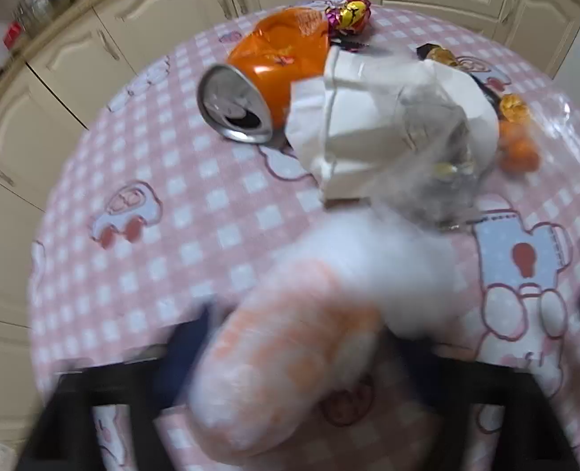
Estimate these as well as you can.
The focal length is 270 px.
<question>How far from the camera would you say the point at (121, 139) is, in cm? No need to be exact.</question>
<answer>19</answer>
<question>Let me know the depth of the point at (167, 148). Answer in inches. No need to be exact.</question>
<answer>7</answer>
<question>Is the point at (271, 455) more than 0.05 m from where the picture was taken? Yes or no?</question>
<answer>yes</answer>
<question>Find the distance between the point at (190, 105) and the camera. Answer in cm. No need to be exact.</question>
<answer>19</answer>
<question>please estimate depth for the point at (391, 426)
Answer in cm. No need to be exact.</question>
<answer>10</answer>
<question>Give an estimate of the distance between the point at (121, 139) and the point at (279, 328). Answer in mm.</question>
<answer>210</answer>
